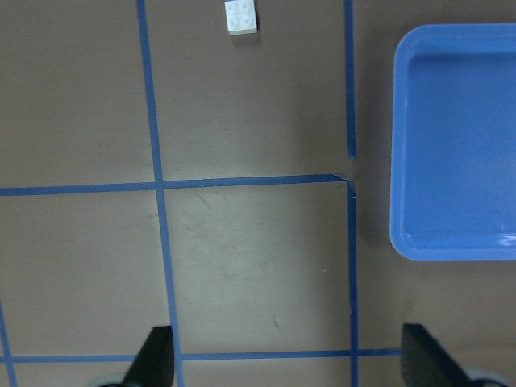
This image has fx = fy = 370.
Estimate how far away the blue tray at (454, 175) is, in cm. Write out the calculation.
Physical size: about 26.6 cm
Edges: (453, 25), (453, 260)
Size in the image = 260 - 25 = 235 px
Distance from the camera = focal length * physical size / size in the image = 370 * 26.6 / 235 = 41.9 cm
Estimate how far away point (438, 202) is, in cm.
46.7
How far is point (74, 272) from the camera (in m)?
0.500
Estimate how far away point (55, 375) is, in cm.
53.0
